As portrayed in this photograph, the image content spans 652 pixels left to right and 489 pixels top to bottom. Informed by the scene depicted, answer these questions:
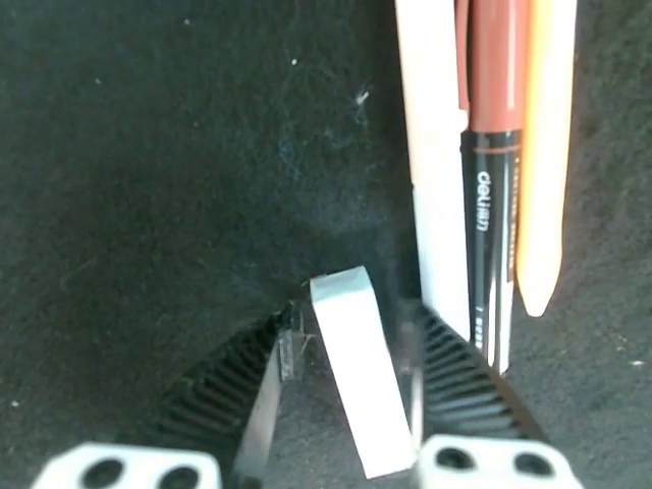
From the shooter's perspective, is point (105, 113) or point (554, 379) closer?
point (105, 113)

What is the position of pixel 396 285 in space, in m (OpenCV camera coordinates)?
(0.019, 0.013, 0.142)

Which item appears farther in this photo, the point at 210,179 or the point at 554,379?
the point at 554,379

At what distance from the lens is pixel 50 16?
0.110 m

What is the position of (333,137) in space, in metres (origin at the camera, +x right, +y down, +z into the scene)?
(-0.001, -0.029, 0.125)

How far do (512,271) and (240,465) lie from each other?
0.306 feet

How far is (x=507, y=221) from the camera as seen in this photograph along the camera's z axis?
0.127 metres

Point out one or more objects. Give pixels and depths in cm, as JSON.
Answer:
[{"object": "white eraser", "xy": [351, 377], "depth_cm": 13.9}]

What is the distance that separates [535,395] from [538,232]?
0.064 m

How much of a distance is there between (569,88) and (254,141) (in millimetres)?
82

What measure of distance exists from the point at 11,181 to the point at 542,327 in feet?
0.528

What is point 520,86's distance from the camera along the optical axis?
114 millimetres

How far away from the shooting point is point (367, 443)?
0.487 feet

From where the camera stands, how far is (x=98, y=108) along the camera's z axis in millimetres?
118

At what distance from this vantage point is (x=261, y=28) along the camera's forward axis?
114 mm

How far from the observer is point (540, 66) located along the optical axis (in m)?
0.112

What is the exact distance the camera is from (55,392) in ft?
0.477

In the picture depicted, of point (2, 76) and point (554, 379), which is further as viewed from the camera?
point (554, 379)
